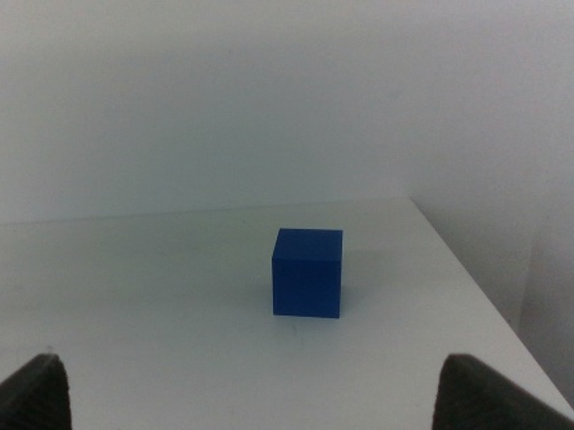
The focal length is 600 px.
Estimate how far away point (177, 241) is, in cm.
59.8
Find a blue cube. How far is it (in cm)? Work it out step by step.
Position in the image: (308, 272)
Edges: (305, 316), (308, 230)
Apparent size = √((308 − 305)² + (316 − 230)²) = 86 px
True size ≈ 6.8 cm
Distance from the camera = focal length × true size ÷ apparent size = 600 × 6.8 ÷ 86 = 47.4 cm
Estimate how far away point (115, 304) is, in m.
0.500
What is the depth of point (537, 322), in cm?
67.6
